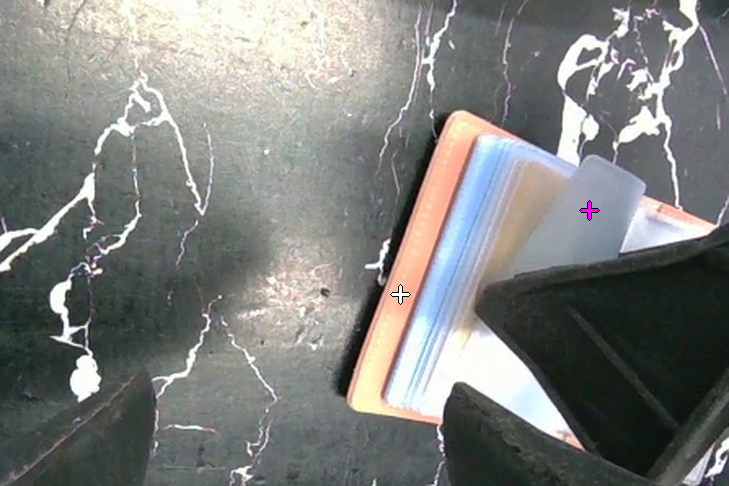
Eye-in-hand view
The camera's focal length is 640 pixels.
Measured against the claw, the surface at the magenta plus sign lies right.
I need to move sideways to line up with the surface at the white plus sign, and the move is 1.3 inches right.
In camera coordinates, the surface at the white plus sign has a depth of 8.5 inches.
